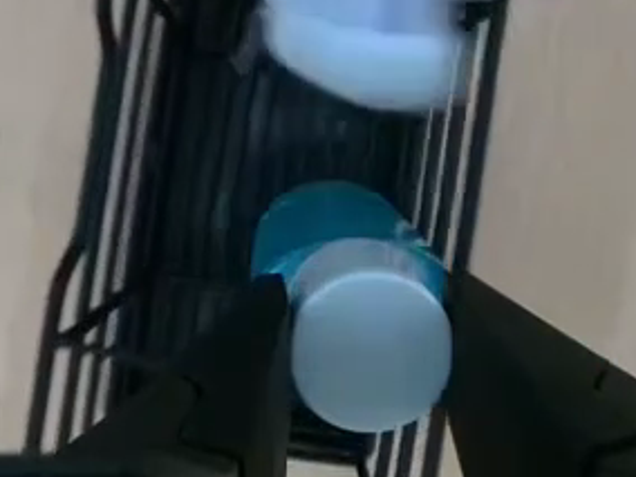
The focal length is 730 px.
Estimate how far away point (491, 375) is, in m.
0.080
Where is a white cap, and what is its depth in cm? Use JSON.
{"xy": [372, 325], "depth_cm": 9.2}
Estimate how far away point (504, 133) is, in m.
0.219
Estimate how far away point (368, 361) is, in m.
0.092
